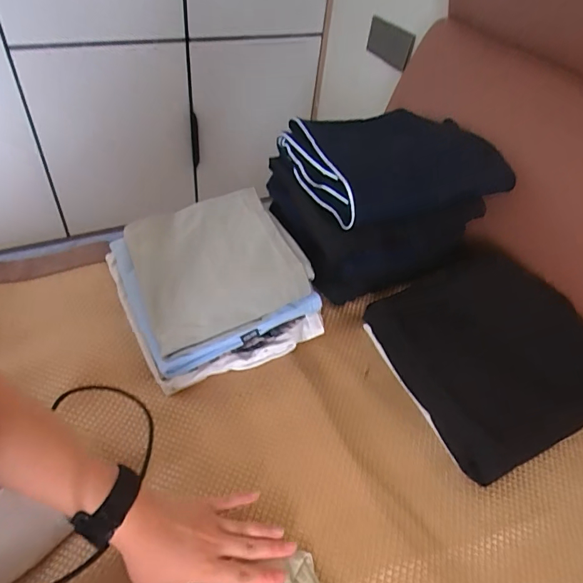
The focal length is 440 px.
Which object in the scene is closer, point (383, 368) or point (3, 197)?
point (383, 368)

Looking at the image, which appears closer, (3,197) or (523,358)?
(523,358)

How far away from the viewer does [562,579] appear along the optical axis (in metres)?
0.445

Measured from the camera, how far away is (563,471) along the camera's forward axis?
51.9 centimetres

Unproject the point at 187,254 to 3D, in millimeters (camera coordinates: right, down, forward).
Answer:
(-154, -55, 655)

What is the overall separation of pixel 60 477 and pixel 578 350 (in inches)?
22.46

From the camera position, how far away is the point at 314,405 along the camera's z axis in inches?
21.26

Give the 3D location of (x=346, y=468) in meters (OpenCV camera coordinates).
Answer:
(0.062, 0.199, 0.492)

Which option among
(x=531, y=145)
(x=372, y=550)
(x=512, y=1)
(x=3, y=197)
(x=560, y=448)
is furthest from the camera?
(x=3, y=197)

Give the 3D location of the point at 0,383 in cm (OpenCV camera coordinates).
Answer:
(-21.6, 6.8, 32.6)

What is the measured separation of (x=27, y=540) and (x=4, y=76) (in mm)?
1121

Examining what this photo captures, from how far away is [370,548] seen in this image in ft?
1.450

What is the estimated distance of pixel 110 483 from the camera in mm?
365

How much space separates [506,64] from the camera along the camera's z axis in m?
0.818

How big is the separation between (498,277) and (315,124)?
370mm

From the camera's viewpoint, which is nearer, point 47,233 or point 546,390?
point 546,390

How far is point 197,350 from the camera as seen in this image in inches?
21.11

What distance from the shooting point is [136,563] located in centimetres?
36.8

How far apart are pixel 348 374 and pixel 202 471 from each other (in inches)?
8.59

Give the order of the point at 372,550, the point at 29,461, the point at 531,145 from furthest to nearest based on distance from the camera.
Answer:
the point at 531,145
the point at 372,550
the point at 29,461

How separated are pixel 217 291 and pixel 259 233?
0.112 m

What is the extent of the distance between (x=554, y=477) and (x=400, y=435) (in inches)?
7.13

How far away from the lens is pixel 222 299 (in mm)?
587
